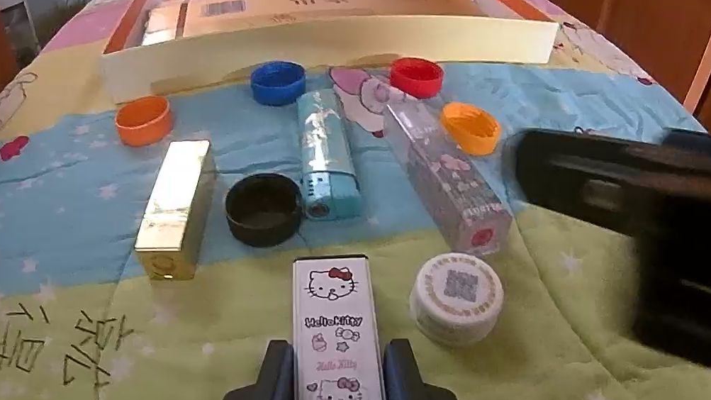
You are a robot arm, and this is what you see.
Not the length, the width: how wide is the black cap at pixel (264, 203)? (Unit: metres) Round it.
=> Somewhere near 0.03 metres.
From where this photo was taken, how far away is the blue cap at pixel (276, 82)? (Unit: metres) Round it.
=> Estimated at 0.23 metres.
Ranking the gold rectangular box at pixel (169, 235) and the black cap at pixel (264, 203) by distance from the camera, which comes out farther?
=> The black cap is further.
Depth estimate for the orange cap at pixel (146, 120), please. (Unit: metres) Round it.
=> The camera is 0.21 metres from the orange cap at pixel (146, 120).
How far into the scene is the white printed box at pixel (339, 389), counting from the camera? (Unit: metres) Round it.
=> It's 0.11 metres away.
